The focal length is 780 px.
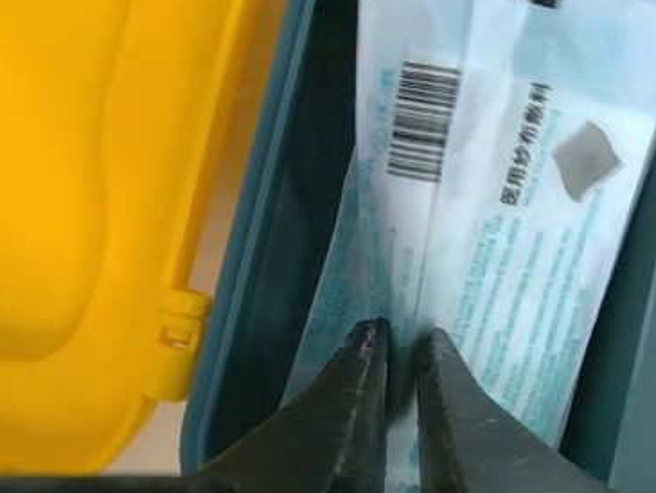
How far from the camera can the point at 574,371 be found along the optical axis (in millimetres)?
148

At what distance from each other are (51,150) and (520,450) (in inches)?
5.31

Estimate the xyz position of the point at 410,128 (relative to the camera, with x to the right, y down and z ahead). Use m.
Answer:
(0.015, -0.021, 0.135)

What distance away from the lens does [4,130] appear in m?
0.18

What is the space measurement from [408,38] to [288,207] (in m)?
0.04

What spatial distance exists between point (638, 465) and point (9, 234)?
0.15 meters

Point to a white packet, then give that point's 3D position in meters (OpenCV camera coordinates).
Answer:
[504, 193], at (0.032, -0.010, 0.138)

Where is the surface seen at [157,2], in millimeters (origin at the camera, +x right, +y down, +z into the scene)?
(-34, -49, 161)

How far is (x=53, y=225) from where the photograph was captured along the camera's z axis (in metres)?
0.18

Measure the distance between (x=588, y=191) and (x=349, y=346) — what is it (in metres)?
0.05

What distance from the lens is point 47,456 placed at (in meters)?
0.15

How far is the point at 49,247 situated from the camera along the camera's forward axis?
176 millimetres

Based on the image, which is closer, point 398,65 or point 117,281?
point 398,65

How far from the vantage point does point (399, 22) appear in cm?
13.1

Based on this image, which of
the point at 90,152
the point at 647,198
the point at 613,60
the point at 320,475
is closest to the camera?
the point at 320,475

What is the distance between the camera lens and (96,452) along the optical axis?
0.15 meters

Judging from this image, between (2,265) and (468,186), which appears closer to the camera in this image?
(468,186)

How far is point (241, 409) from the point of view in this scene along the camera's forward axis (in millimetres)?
144
